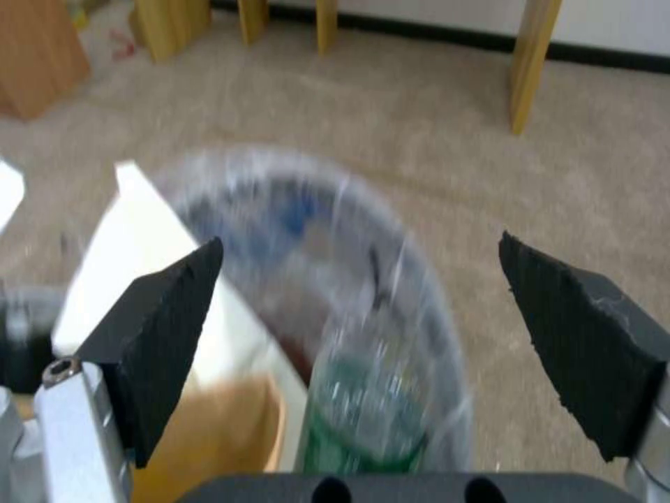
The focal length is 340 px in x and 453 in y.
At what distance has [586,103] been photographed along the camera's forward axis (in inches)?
43.13

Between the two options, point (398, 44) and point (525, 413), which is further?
point (398, 44)

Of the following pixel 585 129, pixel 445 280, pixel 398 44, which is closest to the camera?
pixel 445 280

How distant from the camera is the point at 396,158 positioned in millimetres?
954

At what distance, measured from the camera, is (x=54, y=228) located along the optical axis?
84.4 cm

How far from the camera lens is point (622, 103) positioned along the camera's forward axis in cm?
109.1

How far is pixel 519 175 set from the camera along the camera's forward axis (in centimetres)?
90.5

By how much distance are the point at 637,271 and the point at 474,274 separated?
1.150 feet

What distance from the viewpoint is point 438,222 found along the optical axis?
2.673ft

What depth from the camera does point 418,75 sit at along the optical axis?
3.993ft

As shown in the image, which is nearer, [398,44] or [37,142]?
[37,142]

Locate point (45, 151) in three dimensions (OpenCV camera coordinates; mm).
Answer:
(-892, -232, 1044)

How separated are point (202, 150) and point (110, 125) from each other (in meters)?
0.373

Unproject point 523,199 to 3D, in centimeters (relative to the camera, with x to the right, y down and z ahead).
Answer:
(47.5, -10.0, 85.5)

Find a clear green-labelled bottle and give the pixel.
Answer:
[363, 412]

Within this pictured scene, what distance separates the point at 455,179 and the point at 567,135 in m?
0.402

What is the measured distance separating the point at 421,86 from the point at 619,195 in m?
0.619

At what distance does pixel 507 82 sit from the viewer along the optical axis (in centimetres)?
117.9
